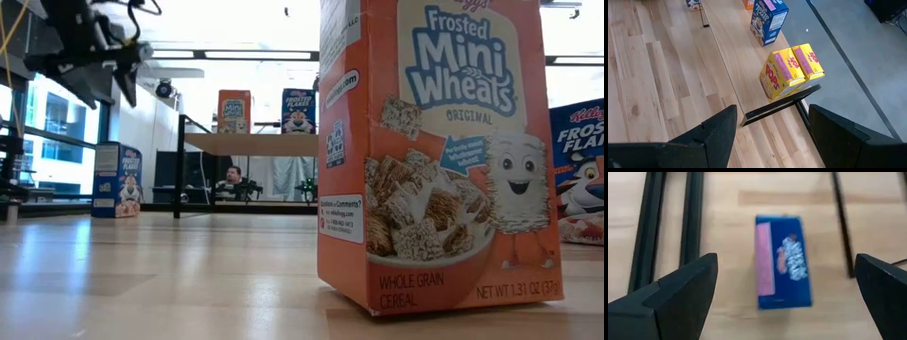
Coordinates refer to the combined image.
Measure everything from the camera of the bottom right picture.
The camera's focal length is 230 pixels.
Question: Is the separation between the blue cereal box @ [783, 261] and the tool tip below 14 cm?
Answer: Yes

